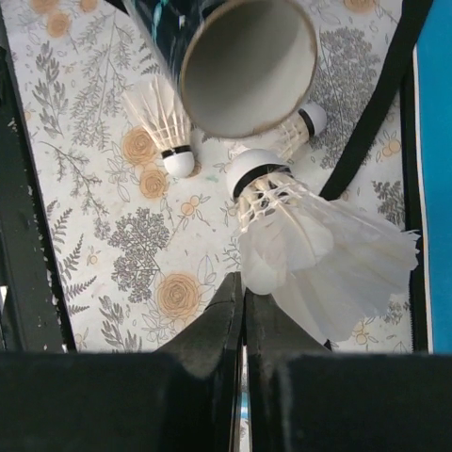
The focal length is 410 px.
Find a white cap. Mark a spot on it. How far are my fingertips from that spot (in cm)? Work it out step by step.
Where the fingertips would meet: pixel (245, 280), depth ≈ 14.9 cm
White cap: pixel (256, 157), depth ≈ 16.6 cm
Ahead = object depth − fingertip depth = 16.6 − 14.9 = 1.7 cm
Right of the fingertips ≈ 0.4 cm
Down from the fingertips ≈ -4.8 cm
Distance = √(ahead² + right² + down²) = √(1.7² + 0.4² + (-4.8)²) = 5.1 cm
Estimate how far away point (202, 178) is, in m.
0.367
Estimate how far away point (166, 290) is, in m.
0.360
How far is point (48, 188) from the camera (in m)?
0.400
